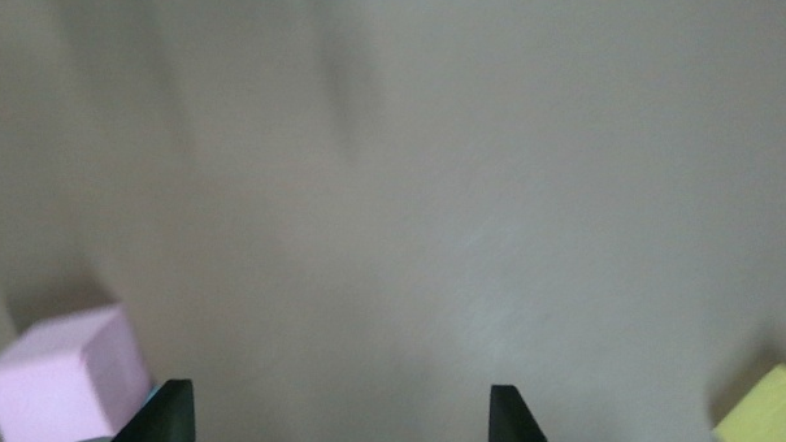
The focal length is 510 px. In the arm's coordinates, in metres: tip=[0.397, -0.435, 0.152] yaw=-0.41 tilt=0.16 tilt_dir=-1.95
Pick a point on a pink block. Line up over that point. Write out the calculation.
Pink block: pixel (60, 385)
Where the gripper would land: (356, 256)
Error right in the image ≈ -0.167 m
Error up in the image ≈ -0.055 m
Image right, in the arm's axes = (cos(yaw), sin(yaw)) = (cos(-0.41), sin(-0.41)) = (0.917, -0.399)
Image up, in the arm's axes = (-sin(yaw), cos(yaw)) = (0.399, 0.917)
Move = error right · image right + error up · image up = -0.167 · (0.917, -0.399) + (-0.055) · (0.399, 0.917) = (-0.175, 0.016) m
Goal = tip + move = (0.397, -0.435) + (-0.175, 0.016) = (0.222, -0.419) m
Distance to move = √((-0.175)² + 0.016²) = 0.176 m
Already lined up (within 0.02 m)? 0.176 ≥ 0.02, so no
